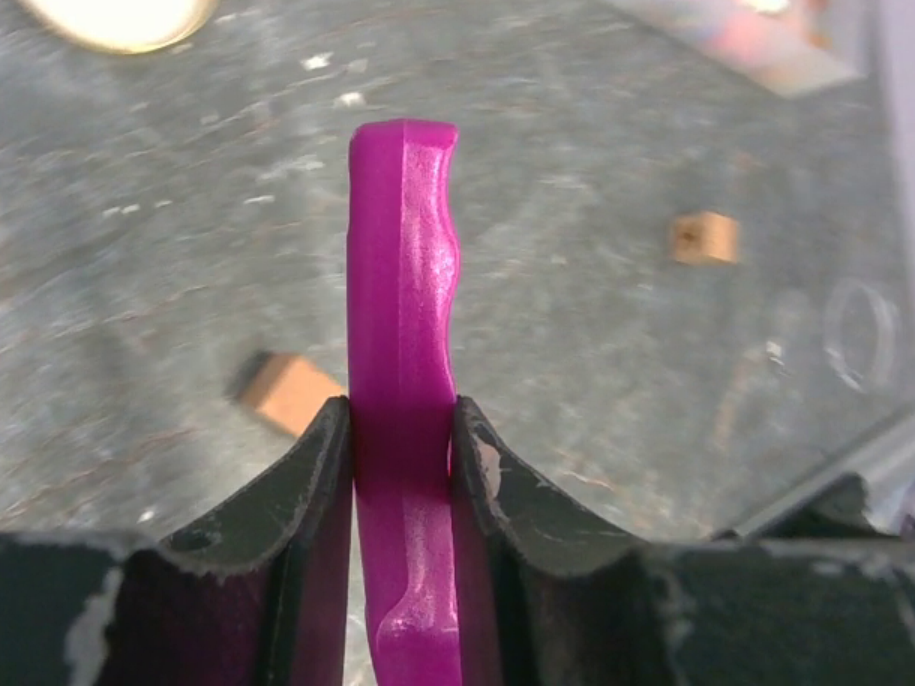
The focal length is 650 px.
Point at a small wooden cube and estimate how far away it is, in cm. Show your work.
Pixel: (707, 231)
Edges: (672, 237), (738, 237)
Size in the image = 738 - 672 = 66 px
Physical size ≈ 4.4 cm
Depth = focal length * physical size / size in the image = 650 * 4.4 / 66 = 43.3 cm
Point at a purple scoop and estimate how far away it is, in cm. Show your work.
Pixel: (402, 239)
Edges: (351, 403), (453, 402)
Size in the image = sqrt((453 - 351)^2 + (403 - 402)^2) = 102 px
Physical size ≈ 2.1 cm
Depth = focal length * physical size / size in the image = 650 * 2.1 / 102 = 13.4 cm
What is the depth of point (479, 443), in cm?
10.8
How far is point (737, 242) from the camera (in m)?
0.497
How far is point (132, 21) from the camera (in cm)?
27.5
